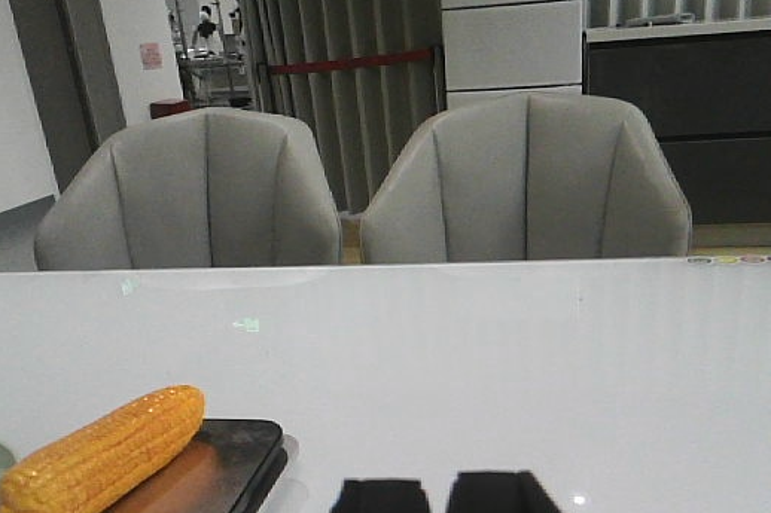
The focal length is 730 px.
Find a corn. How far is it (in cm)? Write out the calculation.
Pixel: (63, 484)
Endpoints: (83, 428), (120, 495)
Span in the image = sqrt((120 - 83)^2 + (495 - 428)^2) = 77 px
Actual span: about 4.2 cm
Depth = focal length * actual span / span in the image = 730 * 4.2 / 77 = 39.8 cm
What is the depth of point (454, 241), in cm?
117.8
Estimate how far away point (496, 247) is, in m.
1.19
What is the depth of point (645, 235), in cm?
103.4
